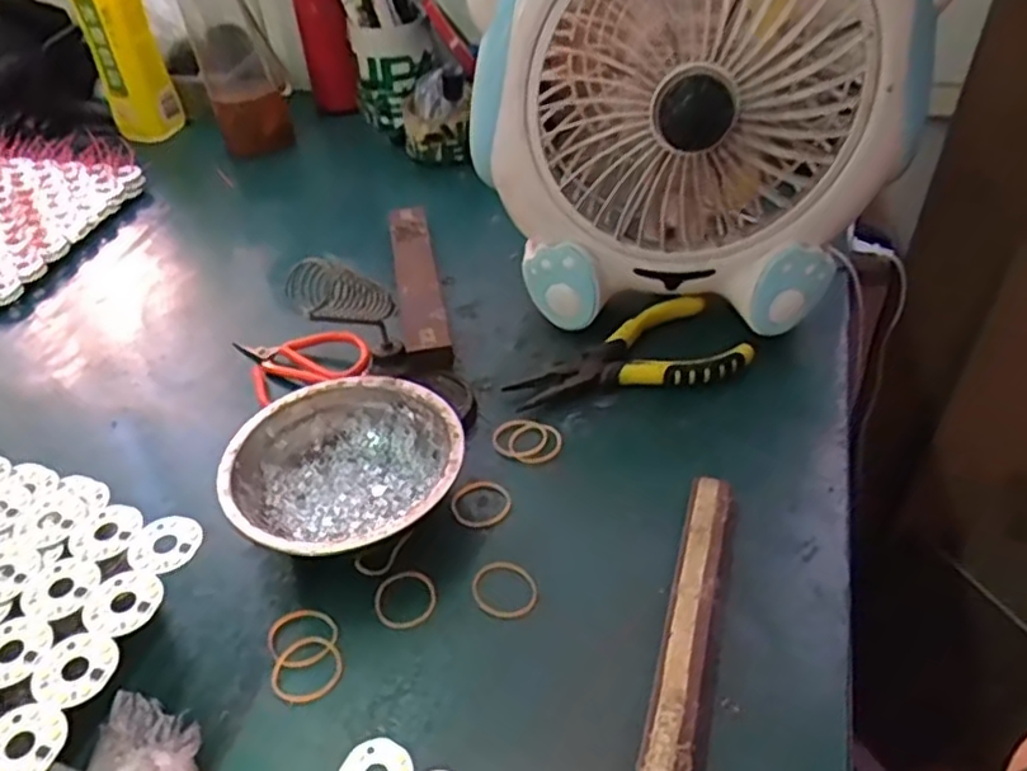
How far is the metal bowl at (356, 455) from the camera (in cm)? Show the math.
Edges: (217, 467), (462, 466)
Real span ~ 13.5 cm
Span in the image = sqrt((462 - 217)**2 + (467 - 466)**2) = 245 px
Focal length ~ 760 px
Depth = focal length * real span / span in the image = 760 * 13.5 / 245 = 41.9 cm
